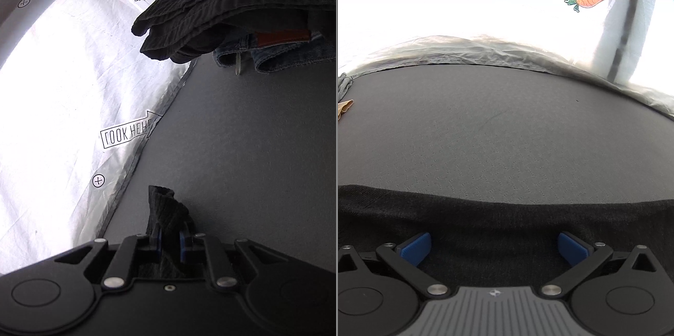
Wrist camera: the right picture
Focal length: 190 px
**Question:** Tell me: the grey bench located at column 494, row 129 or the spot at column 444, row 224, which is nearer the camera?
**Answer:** The spot at column 444, row 224.

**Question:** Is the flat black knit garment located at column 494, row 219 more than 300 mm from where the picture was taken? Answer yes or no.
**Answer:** No.

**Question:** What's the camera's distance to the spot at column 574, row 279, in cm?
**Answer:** About 6.4 cm.

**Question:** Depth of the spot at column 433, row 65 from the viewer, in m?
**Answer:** About 0.351 m.

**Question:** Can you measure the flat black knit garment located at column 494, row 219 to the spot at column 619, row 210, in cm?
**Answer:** About 11.0 cm.

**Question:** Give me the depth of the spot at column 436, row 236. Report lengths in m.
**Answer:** About 0.130 m.

